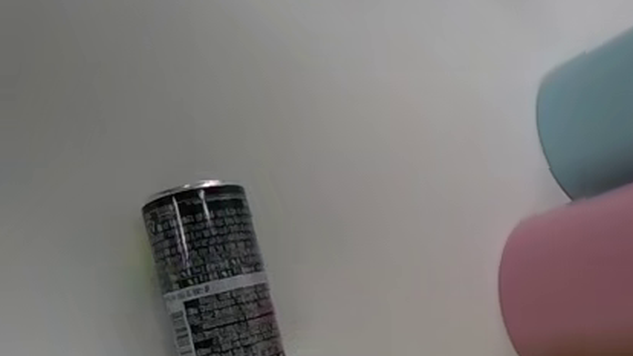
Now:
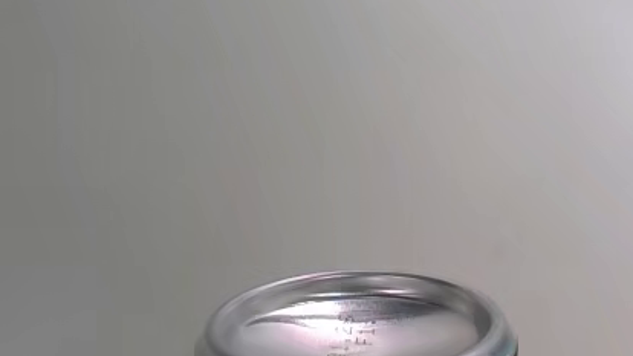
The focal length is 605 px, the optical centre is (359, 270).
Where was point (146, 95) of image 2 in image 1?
[163, 94]
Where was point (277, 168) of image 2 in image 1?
[233, 132]
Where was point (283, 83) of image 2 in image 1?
[233, 86]
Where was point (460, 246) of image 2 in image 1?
[339, 175]
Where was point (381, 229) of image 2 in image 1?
[292, 165]
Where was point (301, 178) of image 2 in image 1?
[247, 137]
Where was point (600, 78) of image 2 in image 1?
[420, 77]
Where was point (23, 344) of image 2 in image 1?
[118, 218]
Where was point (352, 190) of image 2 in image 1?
[275, 143]
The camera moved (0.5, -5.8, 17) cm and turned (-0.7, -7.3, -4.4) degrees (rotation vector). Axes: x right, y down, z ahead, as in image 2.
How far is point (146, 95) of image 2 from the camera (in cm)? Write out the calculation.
In image 1: (163, 94)
Lens distortion: small
With the camera's turn undone = (163, 94) rotated by (0.7, 7.3, 4.4) degrees = (258, 80)
Shift in x = 258 - 146 = 112 px
Pixels from centre = 258 - 359 = -101 px
Depth = (focal length · move right - pixels from centre · move ahead) / shift = (605 · 0.5 - (-101) · 17) / 112 = (302.5 - (-1717)) / 112 = 2019.5 / 112 = 18.0 cm
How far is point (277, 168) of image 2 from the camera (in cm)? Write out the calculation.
In image 1: (233, 132)
Lens distortion: small
With the camera's turn undone = (233, 132) rotated by (0.7, 7.3, 4.4) degrees = (322, 120)
Shift in y = 120 - 168 = -48 px
Pixels from centre = 120 - 270 = -150 px
Depth = (focal length · move down - pixels from centre · move ahead) / shift = (605 · (-5.8) - (-150) · 17) / (-48) = (-3509 - (-2550)) / (-48) = -959 / (-48) = 20.0 cm
